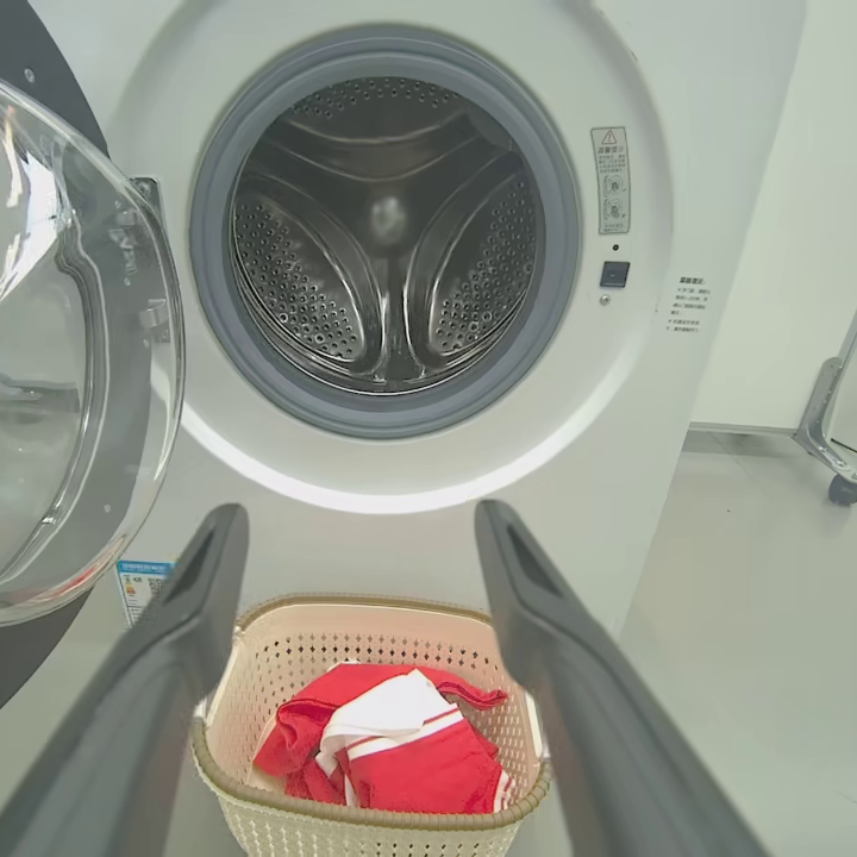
Question: If rows were numbered upward starting from the bottom edge, which of the caster or the grey rubber seal would be in a lower-numbered row?
Answer: the caster

Question: Using a depth slice that isolates whichever of the grey rubber seal and the caster is nearer, would the slice contain the caster?
Answer: no

Question: Along the image's horizontal, which way should someone push the grey rubber seal to move it toward the caster, left or right?
Answer: right

Question: If I exchange the positions of the caster and the grey rubber seal, which way does the caster travel in this photo, right or left?
Answer: left

